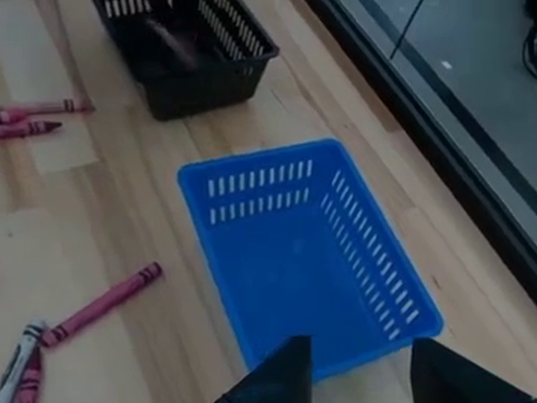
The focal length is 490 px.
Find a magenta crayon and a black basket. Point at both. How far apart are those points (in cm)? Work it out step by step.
Magenta crayon: at (122, 292), depth ≈ 30.8 cm
Black basket: at (213, 23), depth ≈ 44.1 cm
Gap in the image plane ≈ 23.8 cm
Depth gap = 44.1 - 30.8 = 13.3 cm
Straight-line distance = √(gap in the image plane² + depth gap²) = √(23.8² + 13.3²) = 27.3 cm
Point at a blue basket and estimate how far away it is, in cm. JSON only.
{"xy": [312, 272], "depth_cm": 34.6}
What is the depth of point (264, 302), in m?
0.33
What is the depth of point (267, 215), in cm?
36.2
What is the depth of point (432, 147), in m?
0.42
